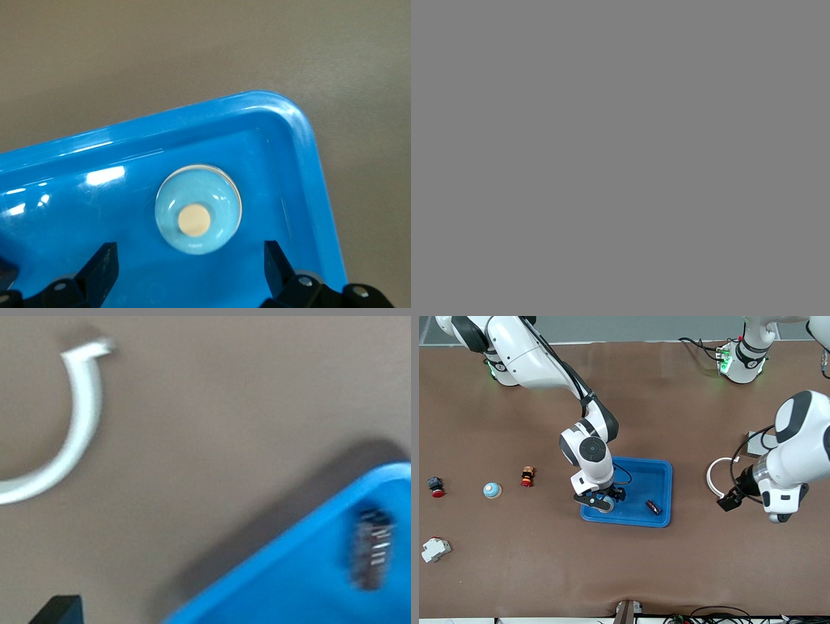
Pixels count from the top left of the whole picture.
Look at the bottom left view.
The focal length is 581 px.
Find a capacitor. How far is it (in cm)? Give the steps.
Position in the image: (372, 548)
Endpoints: (364, 590), (377, 509)
Apparent span = sqrt((377 - 364)**2 + (590 - 509)**2) = 82 px
True span ~ 6.6 cm
Depth = focal length * true span / apparent span = 581 * 6.6 / 82 = 46.8 cm
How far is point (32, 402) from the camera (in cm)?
42.4
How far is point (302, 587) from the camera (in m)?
0.49
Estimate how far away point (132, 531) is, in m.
0.46
